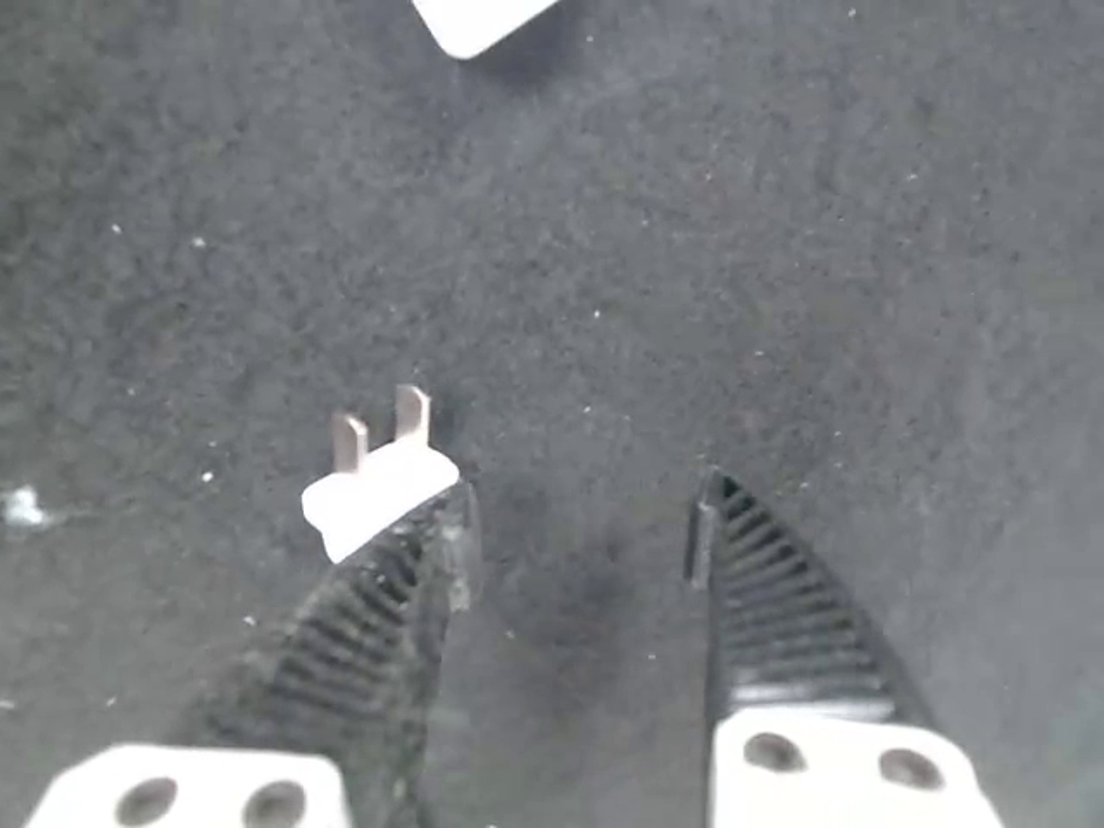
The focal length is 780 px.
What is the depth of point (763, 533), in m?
0.11
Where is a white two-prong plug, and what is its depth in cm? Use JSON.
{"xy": [373, 487], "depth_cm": 13.4}
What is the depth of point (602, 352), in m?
0.14
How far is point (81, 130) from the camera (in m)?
0.11
